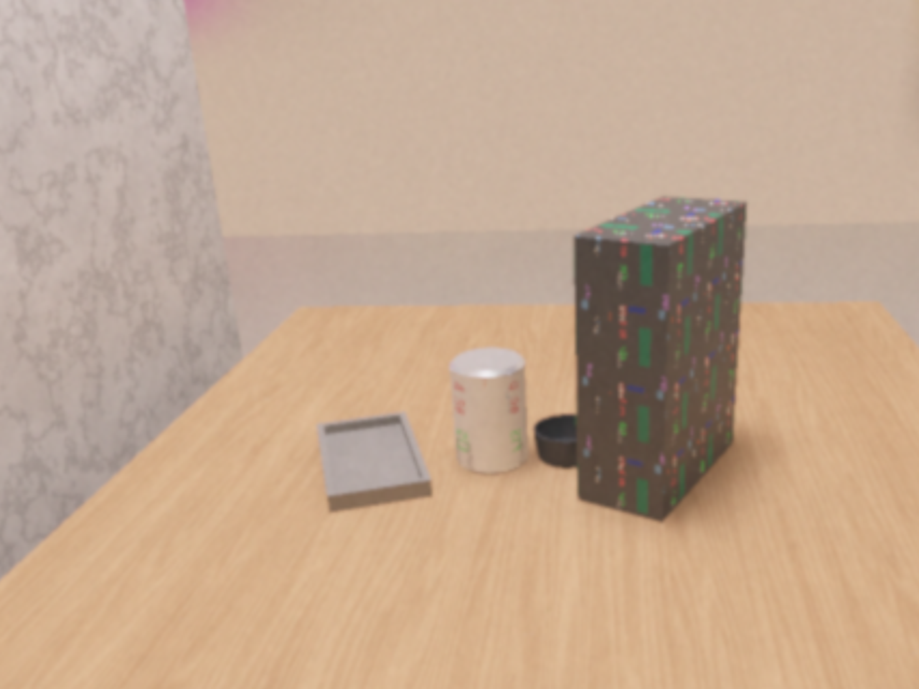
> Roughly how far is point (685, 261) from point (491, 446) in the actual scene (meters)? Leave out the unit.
0.267
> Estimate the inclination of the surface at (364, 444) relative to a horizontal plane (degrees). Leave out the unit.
0
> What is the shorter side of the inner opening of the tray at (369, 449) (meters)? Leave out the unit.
0.084
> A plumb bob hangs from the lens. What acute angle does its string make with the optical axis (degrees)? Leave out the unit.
71
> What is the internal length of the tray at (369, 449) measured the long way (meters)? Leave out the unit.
0.155
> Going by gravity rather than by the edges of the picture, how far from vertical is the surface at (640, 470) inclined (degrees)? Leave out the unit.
0
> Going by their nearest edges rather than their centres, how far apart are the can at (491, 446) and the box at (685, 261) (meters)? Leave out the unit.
0.079
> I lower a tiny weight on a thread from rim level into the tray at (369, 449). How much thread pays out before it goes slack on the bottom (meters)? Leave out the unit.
0.011
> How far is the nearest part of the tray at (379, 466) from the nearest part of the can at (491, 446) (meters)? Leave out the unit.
0.036
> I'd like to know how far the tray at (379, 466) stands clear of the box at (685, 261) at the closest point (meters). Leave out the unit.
0.138
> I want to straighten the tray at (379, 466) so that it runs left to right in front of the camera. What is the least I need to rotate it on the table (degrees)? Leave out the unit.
78
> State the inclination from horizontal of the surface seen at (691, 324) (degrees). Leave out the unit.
90
